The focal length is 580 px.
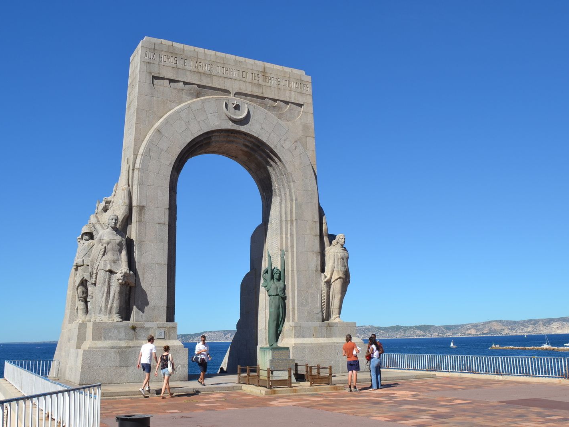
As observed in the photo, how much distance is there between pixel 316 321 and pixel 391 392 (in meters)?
5.90

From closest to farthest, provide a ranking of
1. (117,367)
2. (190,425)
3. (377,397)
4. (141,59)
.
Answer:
1. (190,425)
2. (377,397)
3. (117,367)
4. (141,59)

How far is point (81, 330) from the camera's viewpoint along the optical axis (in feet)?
57.3

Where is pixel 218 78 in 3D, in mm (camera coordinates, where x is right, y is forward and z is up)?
(-2384, 21297, 4915)

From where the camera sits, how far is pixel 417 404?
41.5 feet

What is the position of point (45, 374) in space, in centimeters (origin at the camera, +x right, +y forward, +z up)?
(-888, 2186, -598)

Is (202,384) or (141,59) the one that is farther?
(141,59)

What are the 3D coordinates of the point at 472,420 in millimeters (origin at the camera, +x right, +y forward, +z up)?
(3353, 10396, -3695)

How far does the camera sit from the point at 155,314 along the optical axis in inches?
720

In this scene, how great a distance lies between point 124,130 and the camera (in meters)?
20.7

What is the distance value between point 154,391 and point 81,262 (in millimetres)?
5548

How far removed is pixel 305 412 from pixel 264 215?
1231 cm

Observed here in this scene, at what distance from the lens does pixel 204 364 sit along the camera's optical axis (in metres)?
16.6

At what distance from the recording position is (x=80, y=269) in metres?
18.4

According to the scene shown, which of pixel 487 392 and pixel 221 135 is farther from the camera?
pixel 221 135

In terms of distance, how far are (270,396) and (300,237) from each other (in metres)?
7.81

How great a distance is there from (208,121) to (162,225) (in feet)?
13.3

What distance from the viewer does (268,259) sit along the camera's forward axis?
19.1m

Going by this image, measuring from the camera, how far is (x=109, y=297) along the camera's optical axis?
17.6 meters

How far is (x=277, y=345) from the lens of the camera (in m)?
16.4

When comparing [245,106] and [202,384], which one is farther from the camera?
[245,106]

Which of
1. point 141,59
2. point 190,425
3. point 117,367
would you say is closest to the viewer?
point 190,425

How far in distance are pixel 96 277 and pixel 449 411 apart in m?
11.0
